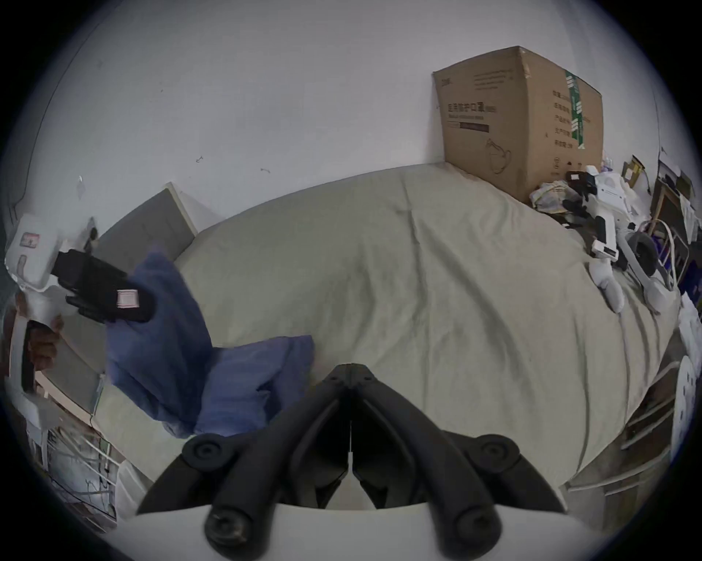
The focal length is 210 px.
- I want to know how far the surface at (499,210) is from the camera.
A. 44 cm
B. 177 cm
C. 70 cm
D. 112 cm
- A. 44 cm
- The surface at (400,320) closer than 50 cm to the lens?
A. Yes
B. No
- A. Yes
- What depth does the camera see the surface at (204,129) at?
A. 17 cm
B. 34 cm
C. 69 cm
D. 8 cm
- C. 69 cm
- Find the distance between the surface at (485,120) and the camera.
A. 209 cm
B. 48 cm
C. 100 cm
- B. 48 cm
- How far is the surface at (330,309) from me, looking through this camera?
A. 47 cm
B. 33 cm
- B. 33 cm
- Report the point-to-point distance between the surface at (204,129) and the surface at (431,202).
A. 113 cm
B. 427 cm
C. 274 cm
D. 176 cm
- A. 113 cm
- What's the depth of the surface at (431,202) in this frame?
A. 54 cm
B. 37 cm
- A. 54 cm
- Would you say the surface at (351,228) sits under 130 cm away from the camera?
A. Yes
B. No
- A. Yes
